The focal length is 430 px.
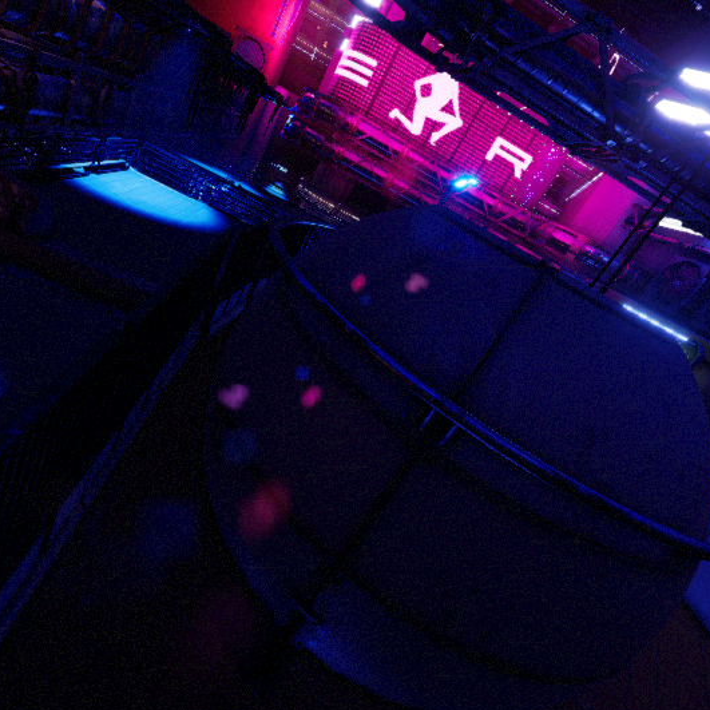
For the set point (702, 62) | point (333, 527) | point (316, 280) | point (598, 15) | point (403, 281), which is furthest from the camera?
point (702, 62)

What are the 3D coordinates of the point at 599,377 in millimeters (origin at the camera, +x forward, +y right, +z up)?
(4307, 2385, -212)

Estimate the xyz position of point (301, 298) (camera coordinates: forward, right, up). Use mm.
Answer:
(5251, -671, 703)

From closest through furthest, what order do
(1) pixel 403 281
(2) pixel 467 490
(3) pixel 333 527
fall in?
(2) pixel 467 490
(3) pixel 333 527
(1) pixel 403 281

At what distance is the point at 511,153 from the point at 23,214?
3991 centimetres

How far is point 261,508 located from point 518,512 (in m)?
2.68

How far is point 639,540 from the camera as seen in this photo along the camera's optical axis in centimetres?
429

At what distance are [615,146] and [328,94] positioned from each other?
33097 mm

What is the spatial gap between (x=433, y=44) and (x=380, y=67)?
5.04 metres

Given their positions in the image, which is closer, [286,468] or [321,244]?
[286,468]

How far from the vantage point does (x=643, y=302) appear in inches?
1349

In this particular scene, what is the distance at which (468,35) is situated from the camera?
1012 centimetres

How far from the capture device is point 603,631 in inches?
174

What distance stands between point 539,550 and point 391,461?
1.52 m

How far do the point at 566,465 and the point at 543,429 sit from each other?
0.38 metres

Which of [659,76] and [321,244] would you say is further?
[659,76]

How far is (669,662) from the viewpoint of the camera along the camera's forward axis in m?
8.71

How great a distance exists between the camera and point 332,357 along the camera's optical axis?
457cm

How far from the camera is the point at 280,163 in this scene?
51.3 m

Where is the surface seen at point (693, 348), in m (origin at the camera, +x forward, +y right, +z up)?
(26.18, 19.97, 0.46)

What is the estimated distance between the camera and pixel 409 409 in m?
4.18

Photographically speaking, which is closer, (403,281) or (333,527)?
(333,527)

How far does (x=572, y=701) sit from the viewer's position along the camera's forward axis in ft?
22.3
